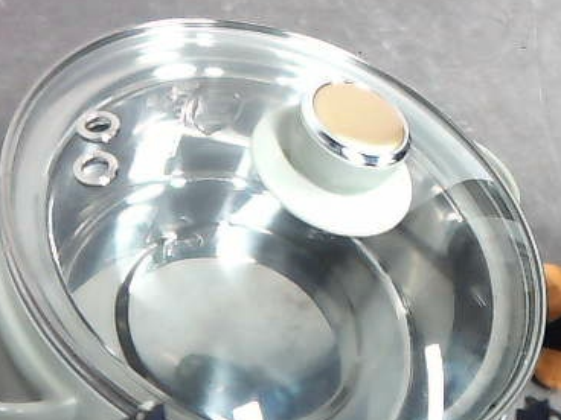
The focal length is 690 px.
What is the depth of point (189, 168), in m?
0.365
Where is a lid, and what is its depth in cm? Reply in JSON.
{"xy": [258, 241], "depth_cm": 41.7}
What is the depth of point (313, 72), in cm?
36.9
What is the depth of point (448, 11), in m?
0.738
